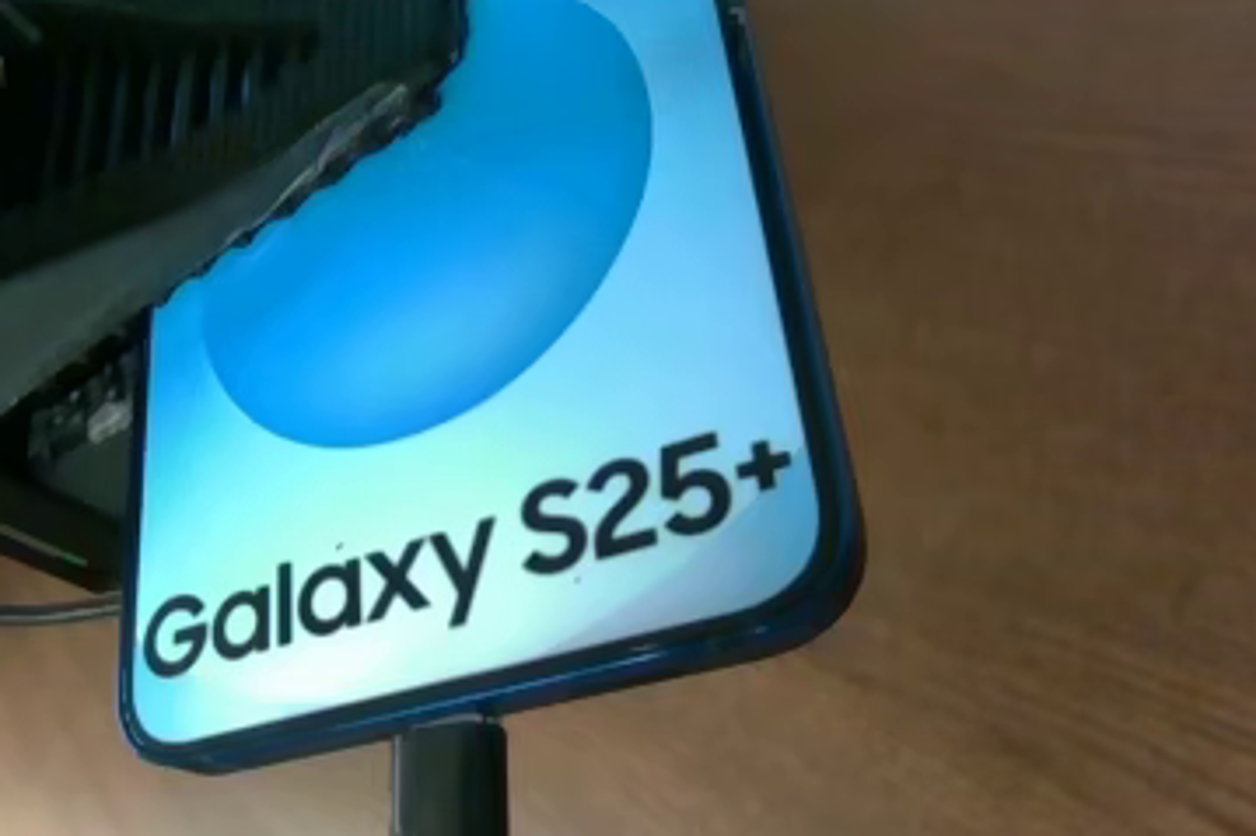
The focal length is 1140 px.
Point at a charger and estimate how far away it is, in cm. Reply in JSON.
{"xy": [449, 820], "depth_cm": 9.9}
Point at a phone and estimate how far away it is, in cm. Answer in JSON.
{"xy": [477, 369], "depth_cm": 11.4}
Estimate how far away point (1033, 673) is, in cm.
30.8
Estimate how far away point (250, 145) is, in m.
0.129
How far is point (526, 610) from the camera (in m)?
0.102
